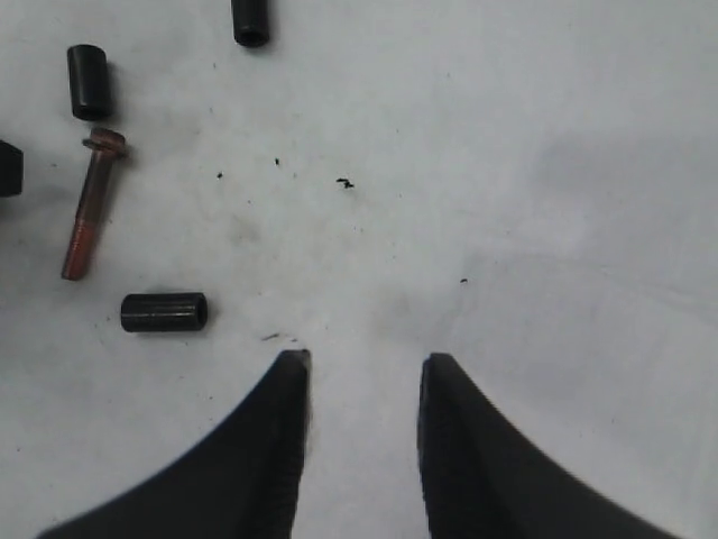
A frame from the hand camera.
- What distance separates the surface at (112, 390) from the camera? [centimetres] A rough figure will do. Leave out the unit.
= 26
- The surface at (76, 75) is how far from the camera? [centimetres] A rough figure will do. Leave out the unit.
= 27
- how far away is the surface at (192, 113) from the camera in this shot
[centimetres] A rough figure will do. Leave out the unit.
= 28
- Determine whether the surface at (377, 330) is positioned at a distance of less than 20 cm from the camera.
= No
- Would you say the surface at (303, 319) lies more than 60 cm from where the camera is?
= No
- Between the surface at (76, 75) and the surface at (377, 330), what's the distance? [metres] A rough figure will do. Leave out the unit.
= 0.19
